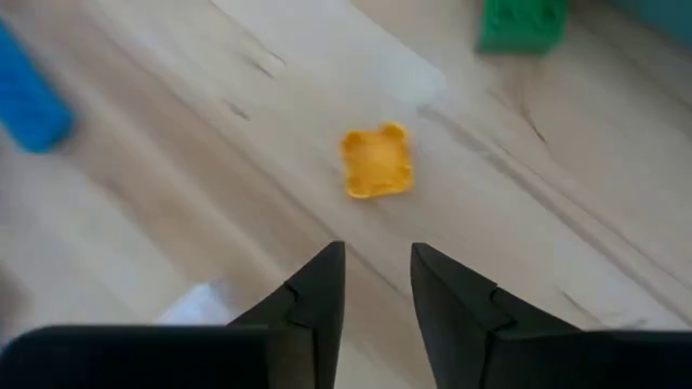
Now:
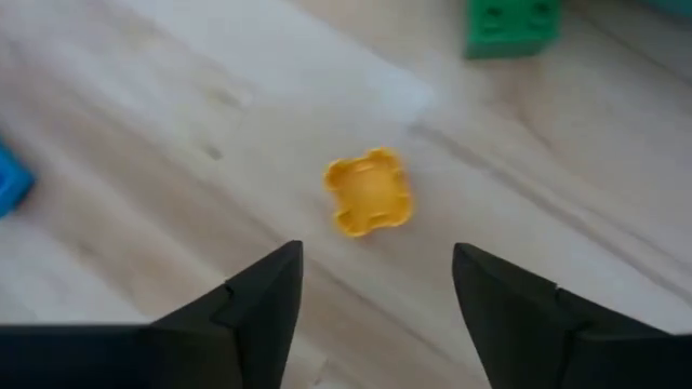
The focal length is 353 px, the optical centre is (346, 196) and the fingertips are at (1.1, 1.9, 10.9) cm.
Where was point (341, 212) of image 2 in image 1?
[349, 176]
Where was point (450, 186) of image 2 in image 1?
[449, 164]
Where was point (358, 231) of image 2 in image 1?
[362, 194]
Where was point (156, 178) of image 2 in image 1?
[186, 132]
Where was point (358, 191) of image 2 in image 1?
[367, 159]
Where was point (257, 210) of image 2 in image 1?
[273, 168]
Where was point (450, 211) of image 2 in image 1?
[446, 185]
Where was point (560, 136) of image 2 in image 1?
[554, 132]
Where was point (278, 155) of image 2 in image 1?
[298, 120]
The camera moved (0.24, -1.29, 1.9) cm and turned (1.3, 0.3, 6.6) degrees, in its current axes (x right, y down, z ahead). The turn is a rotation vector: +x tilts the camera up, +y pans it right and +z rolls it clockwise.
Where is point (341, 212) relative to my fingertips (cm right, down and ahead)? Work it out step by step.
Same point in image 1: (349, 176)
Lens distortion: small
Corrected for the turn = (349, 176) rotated by (-1.3, -0.3, -6.6) degrees = (345, 184)
Disparity in y = 184 − 212 = -28 px
Pixels from centre = 184 − 196 = -12 px
Depth = (focal length × move down − pixels from centre × move ahead) / disparity = (353 × (-1.29) − (-12) × 1.9) / (-28) = (-455.37 − (-22.8)) / (-28) = -432.57 / (-28) = 15.4 cm
Right of the camera = (x − centre x) × depth / focal length = (341 − 346) × 15.4 / 353 = -0.2 cm
Down from the camera = (y − centre y) × depth / focal length = (212 − 196) × 15.4 / 353 = 0.7 cm
From the fingertips = (right, down, depth) − fingertips = (-0.2, 0.7, 15.4) − (1.1, 1.9, 10.9) = (-1.3, -1.2, 4.5) cm
If I closed now, would that point be between the fingertips? no
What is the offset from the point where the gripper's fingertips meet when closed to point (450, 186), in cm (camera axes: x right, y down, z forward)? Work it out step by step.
Same point in image 1: (449, 164)
Lens distortion: small
Corrected for the turn = (449, 164) rotated by (-1.3, -0.3, -6.6) degrees = (443, 161)
Disparity in y = 161 − 186 = -25 px
Pixels from centre = 161 − 196 = -35 px
Depth = (focal length × move down − pixels from centre × move ahead) / disparity = (353 × (-1.29) − (-35) × 1.9) / (-25) = (-455.37 − (-66.5)) / (-25) = -388.87 / (-25) = 15.6 cm
Right of the camera = (x − centre x) × depth / focal length = (450 − 346) × 15.6 / 353 = 4.6 cm
Down from the camera = (y − centre y) × depth / focal length = (186 − 196) × 15.6 / 353 = -0.4 cm
From the fingertips = (right, down, depth) − fingertips = (4.6, -0.4, 15.6) − (1.1, 1.9, 10.9) = (3.5, -2.3, 4.7) cm
If I closed now, would that point be between the fingertips? no
